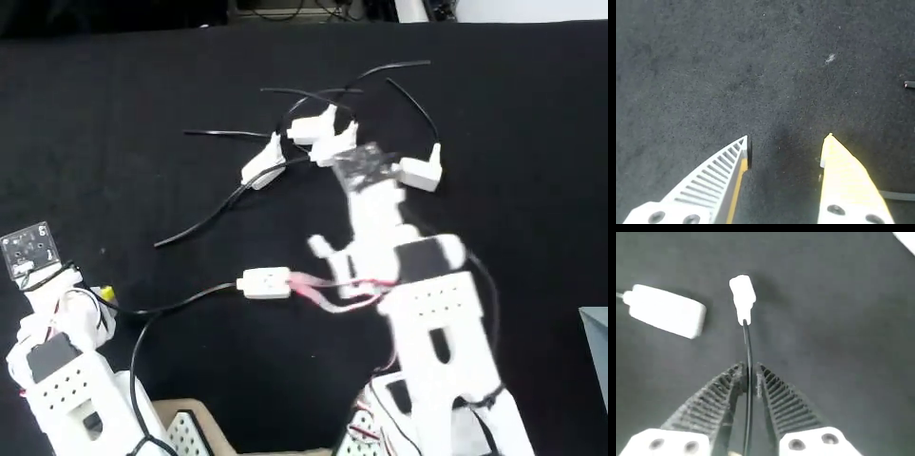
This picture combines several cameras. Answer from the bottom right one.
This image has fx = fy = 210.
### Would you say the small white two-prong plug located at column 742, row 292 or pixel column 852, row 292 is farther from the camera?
pixel column 852, row 292

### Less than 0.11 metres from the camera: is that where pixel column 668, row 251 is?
No.

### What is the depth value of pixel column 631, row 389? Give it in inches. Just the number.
8.1

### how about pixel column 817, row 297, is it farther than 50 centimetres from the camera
No.

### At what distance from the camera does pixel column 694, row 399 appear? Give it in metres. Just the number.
0.096

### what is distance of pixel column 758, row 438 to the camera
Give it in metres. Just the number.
0.214

